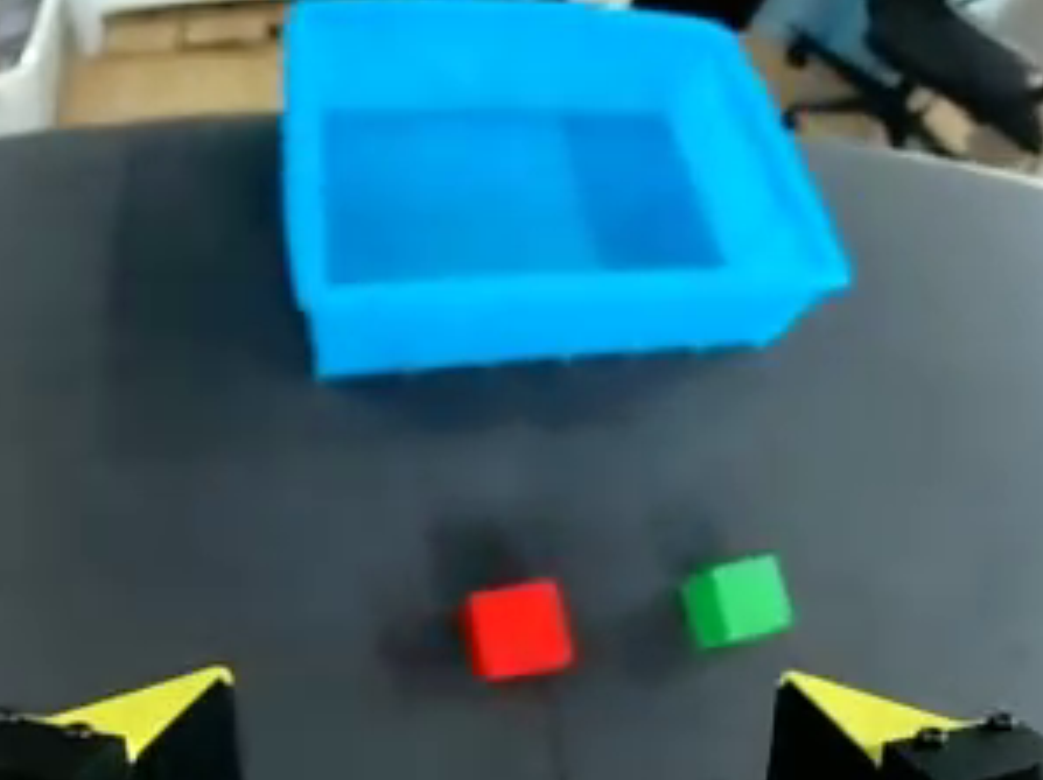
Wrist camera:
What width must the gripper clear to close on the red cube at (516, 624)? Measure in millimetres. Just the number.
36
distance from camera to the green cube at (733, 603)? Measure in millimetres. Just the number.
271
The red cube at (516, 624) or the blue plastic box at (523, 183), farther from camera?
blue plastic box
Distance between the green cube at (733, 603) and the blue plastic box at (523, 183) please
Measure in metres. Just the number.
0.225
